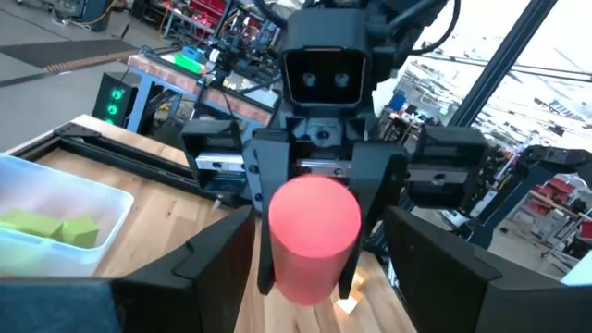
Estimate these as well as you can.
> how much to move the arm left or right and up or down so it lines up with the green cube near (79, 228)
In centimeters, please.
29.6 to the left / 14.9 down
